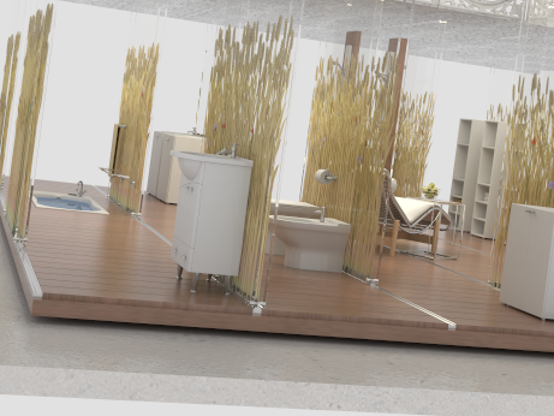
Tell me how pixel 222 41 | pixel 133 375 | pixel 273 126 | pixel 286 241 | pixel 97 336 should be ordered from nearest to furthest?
pixel 133 375, pixel 97 336, pixel 273 126, pixel 222 41, pixel 286 241

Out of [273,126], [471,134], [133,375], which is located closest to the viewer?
[133,375]

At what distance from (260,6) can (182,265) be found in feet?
5.56

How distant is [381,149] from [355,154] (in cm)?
53

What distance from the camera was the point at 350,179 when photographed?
837cm

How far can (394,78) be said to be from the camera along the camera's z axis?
773 cm

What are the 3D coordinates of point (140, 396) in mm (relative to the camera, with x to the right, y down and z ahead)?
(-642, 877, 5076)

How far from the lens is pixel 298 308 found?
643 cm

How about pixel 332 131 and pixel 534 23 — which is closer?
pixel 534 23

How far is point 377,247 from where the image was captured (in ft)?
25.9

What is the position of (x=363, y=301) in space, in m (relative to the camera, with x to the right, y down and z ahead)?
(0.57, 0.61, 7.04)

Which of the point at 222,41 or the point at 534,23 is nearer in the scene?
the point at 222,41

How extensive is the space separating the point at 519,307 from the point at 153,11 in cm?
501

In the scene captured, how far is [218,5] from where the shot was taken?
1341 centimetres

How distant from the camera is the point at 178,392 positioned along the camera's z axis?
5129 mm

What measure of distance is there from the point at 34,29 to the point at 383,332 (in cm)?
378

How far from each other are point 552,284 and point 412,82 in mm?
6705

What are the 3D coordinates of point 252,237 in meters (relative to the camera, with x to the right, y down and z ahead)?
(-0.14, 0.17, 6.31)

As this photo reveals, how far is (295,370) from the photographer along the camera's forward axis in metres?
5.53

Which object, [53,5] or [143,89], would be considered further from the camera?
[143,89]

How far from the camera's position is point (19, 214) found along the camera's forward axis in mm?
7908

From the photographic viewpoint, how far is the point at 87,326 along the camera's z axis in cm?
594

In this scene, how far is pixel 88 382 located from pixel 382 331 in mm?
2060
